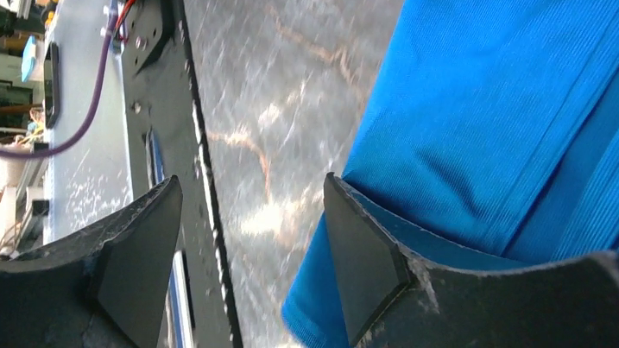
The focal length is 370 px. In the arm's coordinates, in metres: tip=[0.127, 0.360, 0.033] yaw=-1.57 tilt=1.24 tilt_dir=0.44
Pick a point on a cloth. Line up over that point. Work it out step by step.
Cloth: pixel (475, 158)
Spot straight below the gripper: (303, 185)
Gap right in the picture ≈ 0.071 m
Gap up in the picture ≈ 0.008 m
Picture right, in the arm's axes = (cos(yaw), sin(yaw)) = (cos(-1.57), sin(-1.57)) = (0.001, -1.000)
Picture up, in the arm's axes = (-sin(yaw), cos(yaw)) = (1.000, 0.001)
Move = gap right × picture right + gap up × picture up = 0.071 × (0.001, -1.000) + 0.008 × (1.000, 0.001) = (0.008, -0.071) m
Target = tip + move = (0.127, 0.360) + (0.008, -0.071) = (0.135, 0.289) m
Distance to move = √(0.008² + (-0.071)²) = 0.071 m
Already lined up (within 0.02 m)? 0.071 ≥ 0.02, so no
